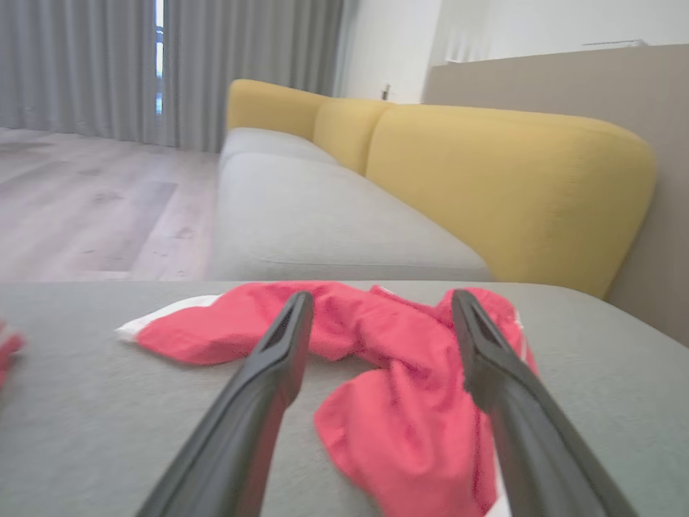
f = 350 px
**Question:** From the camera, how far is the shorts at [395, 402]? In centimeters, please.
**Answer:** From the viewpoint of this photo, the shorts at [395, 402] is 22 centimeters away.

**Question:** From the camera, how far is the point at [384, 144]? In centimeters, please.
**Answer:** From the viewpoint of this photo, the point at [384, 144] is 152 centimeters away.

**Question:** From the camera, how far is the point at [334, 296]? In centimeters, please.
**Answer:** From the viewpoint of this photo, the point at [334, 296] is 29 centimeters away.

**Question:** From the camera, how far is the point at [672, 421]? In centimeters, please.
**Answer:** From the viewpoint of this photo, the point at [672, 421] is 29 centimeters away.

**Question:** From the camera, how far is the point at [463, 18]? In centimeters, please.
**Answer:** From the viewpoint of this photo, the point at [463, 18] is 173 centimeters away.

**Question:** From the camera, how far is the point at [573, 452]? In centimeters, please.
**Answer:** From the viewpoint of this photo, the point at [573, 452] is 5 centimeters away.

